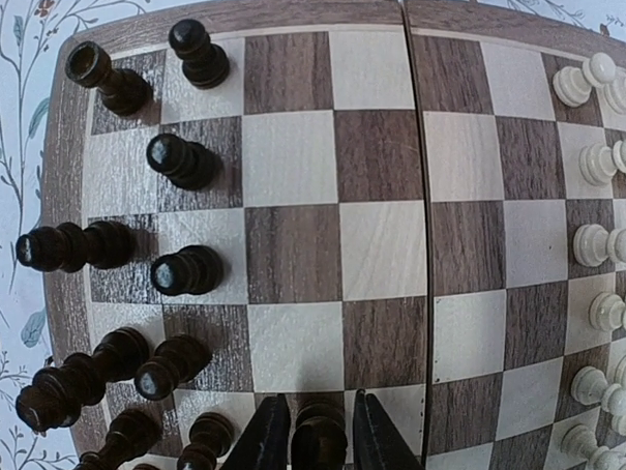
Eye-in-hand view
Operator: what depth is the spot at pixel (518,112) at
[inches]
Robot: About 4 inches
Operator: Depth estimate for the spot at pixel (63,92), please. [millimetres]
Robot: About 110 millimetres
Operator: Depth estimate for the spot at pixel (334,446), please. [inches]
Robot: About 3 inches
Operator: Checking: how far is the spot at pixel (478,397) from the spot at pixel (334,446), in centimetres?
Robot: About 6 centimetres
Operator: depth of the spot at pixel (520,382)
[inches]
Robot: About 4 inches
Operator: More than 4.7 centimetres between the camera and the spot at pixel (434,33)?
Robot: Yes
